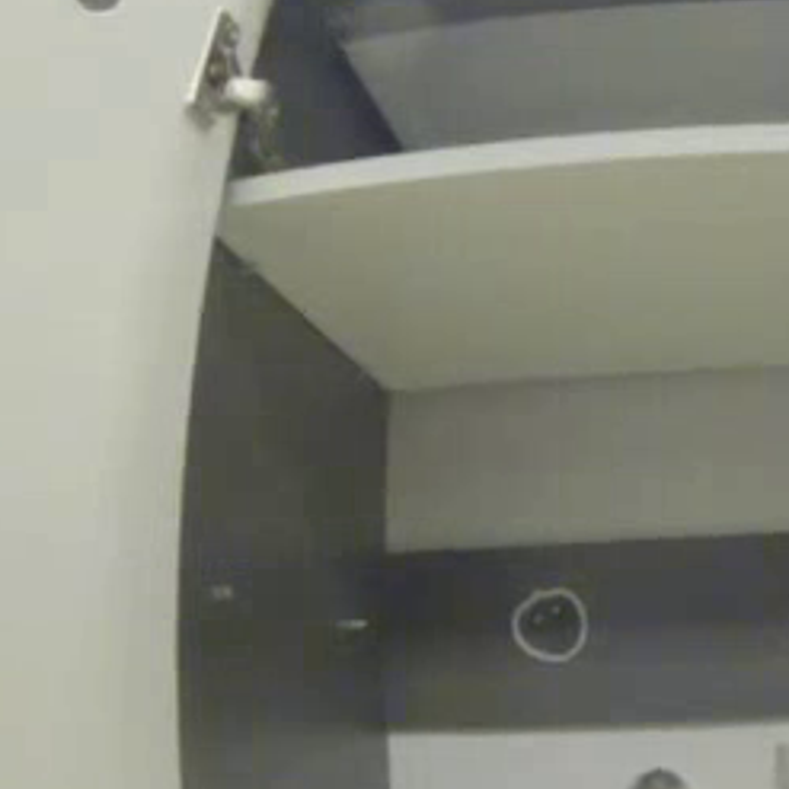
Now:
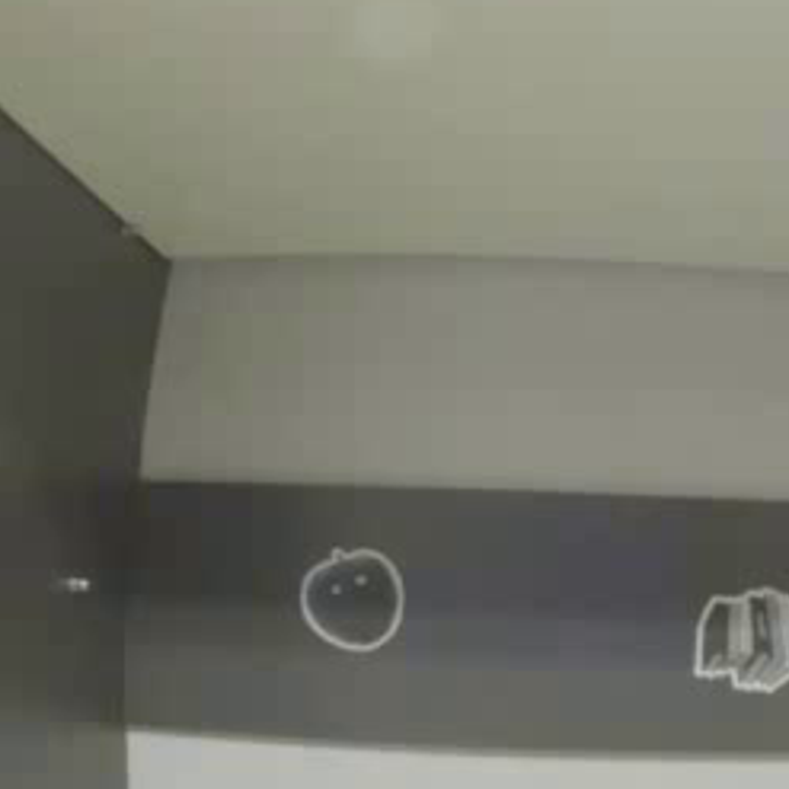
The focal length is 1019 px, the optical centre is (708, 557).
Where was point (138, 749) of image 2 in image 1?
[398, 747]
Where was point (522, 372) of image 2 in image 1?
[654, 454]
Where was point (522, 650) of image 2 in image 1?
[674, 650]
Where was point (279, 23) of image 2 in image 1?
[470, 246]
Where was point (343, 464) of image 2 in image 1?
[534, 529]
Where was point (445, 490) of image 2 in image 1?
[609, 542]
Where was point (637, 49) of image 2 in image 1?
[696, 243]
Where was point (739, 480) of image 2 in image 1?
out of view
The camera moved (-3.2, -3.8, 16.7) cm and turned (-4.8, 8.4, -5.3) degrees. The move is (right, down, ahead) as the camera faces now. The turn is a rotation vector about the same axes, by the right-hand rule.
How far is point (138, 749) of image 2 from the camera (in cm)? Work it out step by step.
Same point in image 1: (398, 747)
Lens distortion: too large to triangulate
Depth ≈ 39.2 cm
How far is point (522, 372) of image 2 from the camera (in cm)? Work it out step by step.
Same point in image 1: (654, 454)
Lens distortion: too large to triangulate
Depth ≈ 42.2 cm
